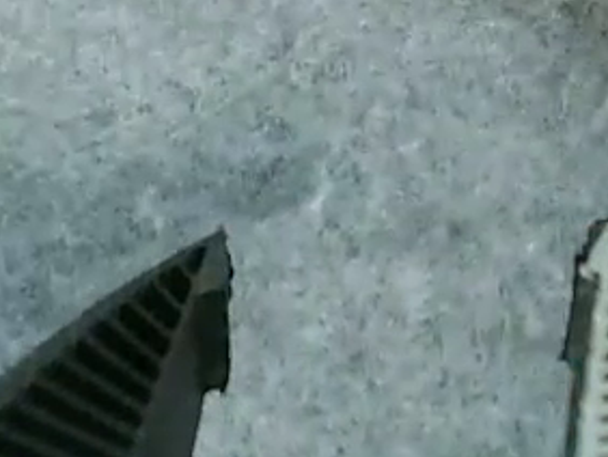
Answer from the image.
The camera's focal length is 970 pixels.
Query: Range to the surface at (188, 298), in cm?
Result: 11.8
Query: Range to the surface at (378, 302), in cm?
Result: 16.8
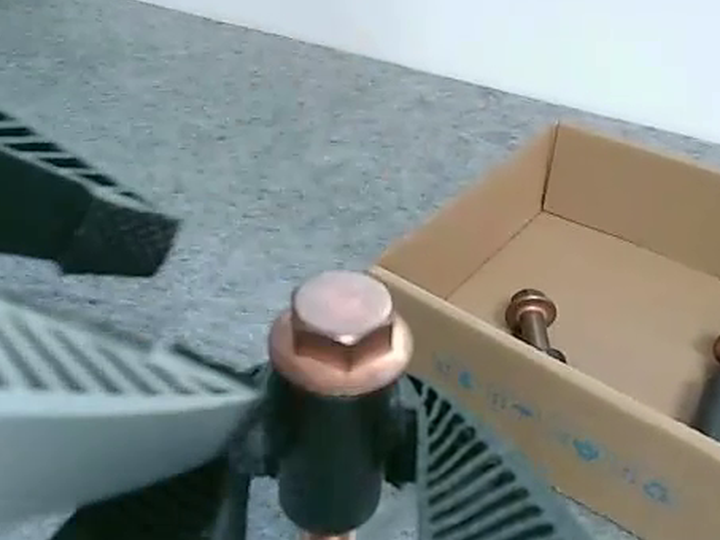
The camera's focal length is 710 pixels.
Query: Range to the surface at (510, 118), in cm?
Result: 45.9
Query: Range to the surface at (77, 216), in cm?
Result: 10.7
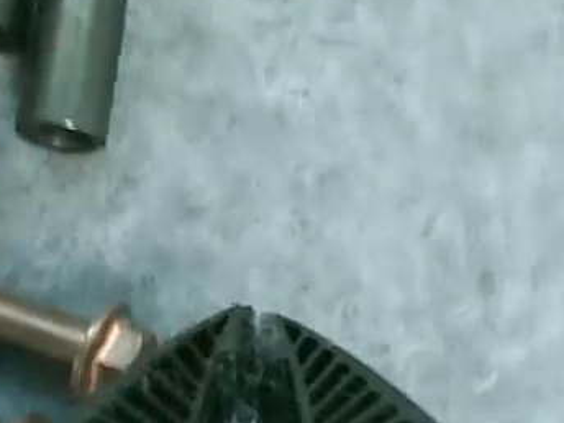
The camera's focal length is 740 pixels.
Query: Range to the surface at (297, 394), in cm?
Result: 10.6
Query: Range to the surface at (269, 110), in cm?
Result: 16.2
